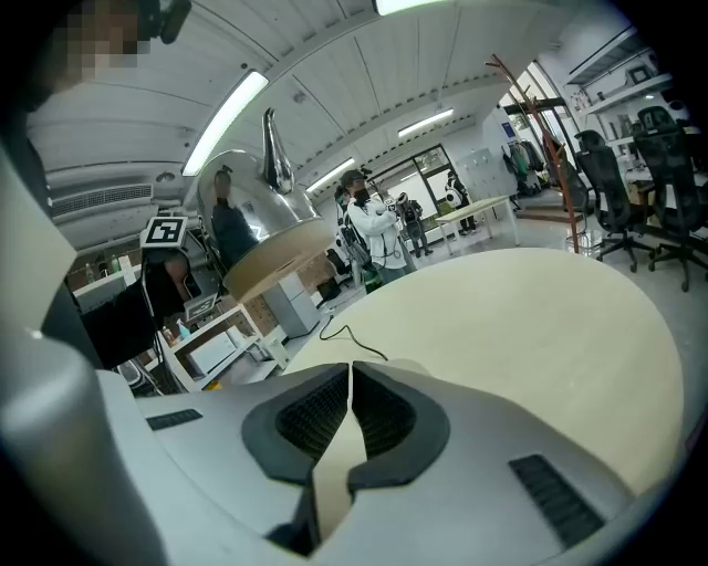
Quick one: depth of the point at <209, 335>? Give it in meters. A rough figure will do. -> 1.80 m
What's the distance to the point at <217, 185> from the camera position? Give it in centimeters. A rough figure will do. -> 14 cm
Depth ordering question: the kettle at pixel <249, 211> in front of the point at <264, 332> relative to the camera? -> yes
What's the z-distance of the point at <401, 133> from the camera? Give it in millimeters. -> 2521 mm
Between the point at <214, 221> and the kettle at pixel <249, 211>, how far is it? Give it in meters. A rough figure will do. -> 0.05 m
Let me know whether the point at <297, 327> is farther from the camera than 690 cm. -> no
